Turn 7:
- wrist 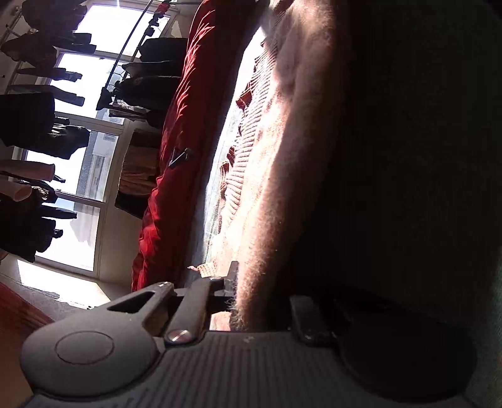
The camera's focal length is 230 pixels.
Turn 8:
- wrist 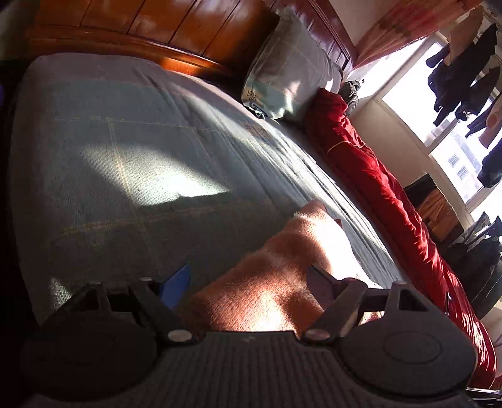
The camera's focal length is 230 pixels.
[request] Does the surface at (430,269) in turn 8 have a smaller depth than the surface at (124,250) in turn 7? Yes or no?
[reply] yes
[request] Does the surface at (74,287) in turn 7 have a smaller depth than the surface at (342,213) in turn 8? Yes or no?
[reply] no
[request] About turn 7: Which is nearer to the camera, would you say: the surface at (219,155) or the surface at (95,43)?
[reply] the surface at (219,155)
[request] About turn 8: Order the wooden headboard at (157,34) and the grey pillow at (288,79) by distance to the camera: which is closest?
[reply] the wooden headboard
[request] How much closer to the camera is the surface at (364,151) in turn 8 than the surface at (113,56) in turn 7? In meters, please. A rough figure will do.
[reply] 0.8 metres
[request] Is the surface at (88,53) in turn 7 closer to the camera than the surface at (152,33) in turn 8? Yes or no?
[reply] no
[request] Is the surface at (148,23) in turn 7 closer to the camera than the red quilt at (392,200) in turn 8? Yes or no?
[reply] no
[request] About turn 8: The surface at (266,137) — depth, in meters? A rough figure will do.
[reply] 0.6 metres
